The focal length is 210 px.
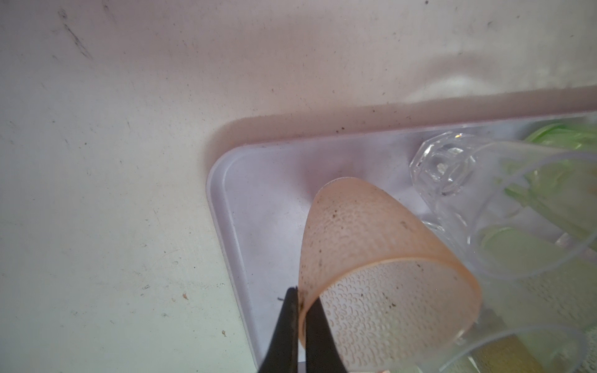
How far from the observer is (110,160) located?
0.468 ft

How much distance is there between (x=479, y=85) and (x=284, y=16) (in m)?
0.132

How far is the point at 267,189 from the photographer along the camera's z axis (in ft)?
0.510

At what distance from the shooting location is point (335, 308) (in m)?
0.113

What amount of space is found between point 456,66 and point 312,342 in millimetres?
164

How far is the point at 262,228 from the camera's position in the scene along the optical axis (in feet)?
0.559

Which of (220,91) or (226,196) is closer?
(220,91)

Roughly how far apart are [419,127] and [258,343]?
0.255 m

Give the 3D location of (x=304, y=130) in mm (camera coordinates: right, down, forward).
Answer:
(3, -33, 140)

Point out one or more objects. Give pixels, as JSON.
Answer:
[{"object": "pink dimpled glass", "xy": [364, 246]}]

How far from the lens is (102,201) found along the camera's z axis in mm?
155

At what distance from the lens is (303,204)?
163mm

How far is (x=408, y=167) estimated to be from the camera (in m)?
0.156

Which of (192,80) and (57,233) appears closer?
(192,80)

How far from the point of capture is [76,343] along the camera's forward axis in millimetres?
220

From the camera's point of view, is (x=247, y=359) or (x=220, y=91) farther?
(x=247, y=359)

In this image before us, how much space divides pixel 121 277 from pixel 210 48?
196 mm

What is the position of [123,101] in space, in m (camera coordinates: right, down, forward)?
(-0.109, -0.048, 0.129)
